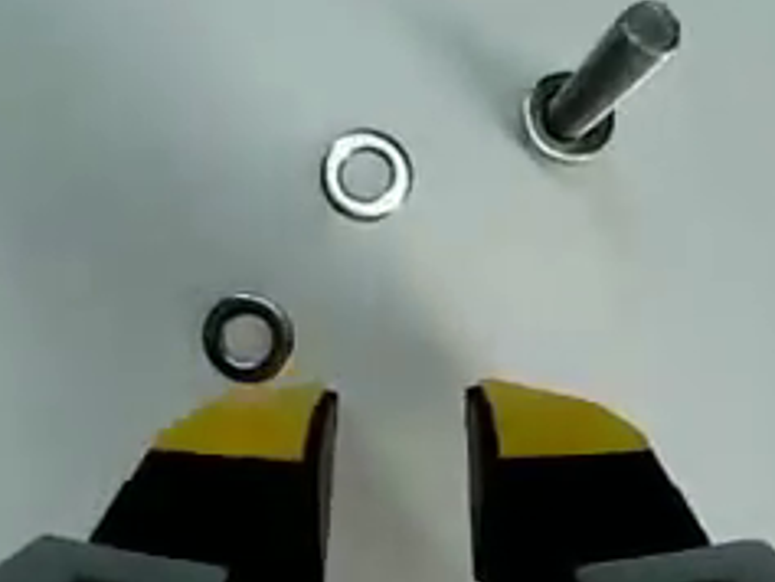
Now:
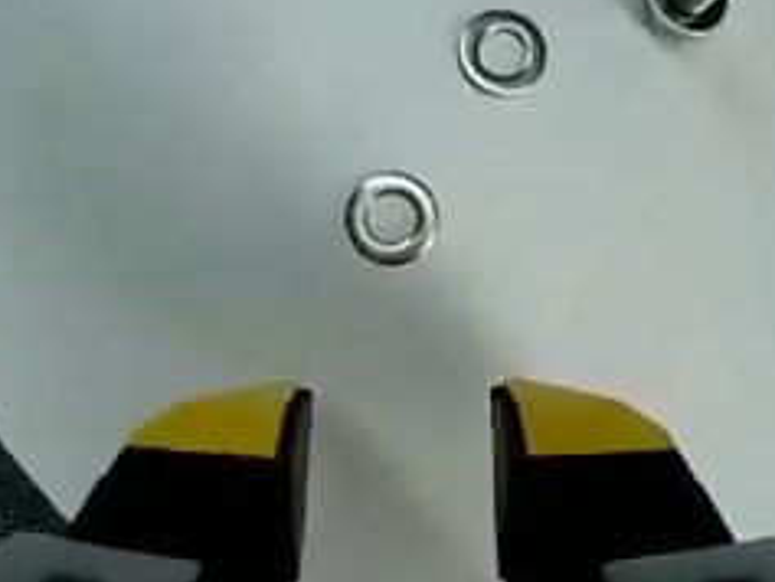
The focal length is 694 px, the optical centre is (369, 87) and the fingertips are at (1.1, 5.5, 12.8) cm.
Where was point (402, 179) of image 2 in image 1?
[258, 298]
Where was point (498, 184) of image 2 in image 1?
[359, 300]
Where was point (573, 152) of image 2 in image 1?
[442, 265]
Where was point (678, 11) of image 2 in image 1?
[557, 135]
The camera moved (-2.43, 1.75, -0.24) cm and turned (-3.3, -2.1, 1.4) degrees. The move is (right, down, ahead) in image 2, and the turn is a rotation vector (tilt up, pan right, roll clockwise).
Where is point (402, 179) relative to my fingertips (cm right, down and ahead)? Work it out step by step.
Match in image 1: (258, 298)
Lens distortion: small
Corrected for the turn = (258, 298) rotated by (3.3, 2.1, -1.4) degrees = (290, 256)
Parallax in x = 290 − 402 = -112 px
Pixels from centre = 290 − 369 = -79 px
Depth = (focal length × move right − pixels from centre × move ahead) / parallax = (694 × (-2.43) − (-79) × (-0.24)) / (-112) = (-1686.42 − 18.96) / (-112) = -1705.38 / (-112) = 15.2 cm
Right of the camera = (x − centre x) × depth / focal length = (402 − 369) × 15.2 / 694 = 0.7 cm
Down from the camera = (y − centre y) × depth / focal length = (179 − 87) × 15.2 / 694 = 2.0 cm
From the fingertips = (right, down, depth) − fingertips = (0.7, 2.0, 15.2) − (1.1, 5.5, 12.8) = (-0.4, -3.5, 2.4) cm
Between the fingers? no
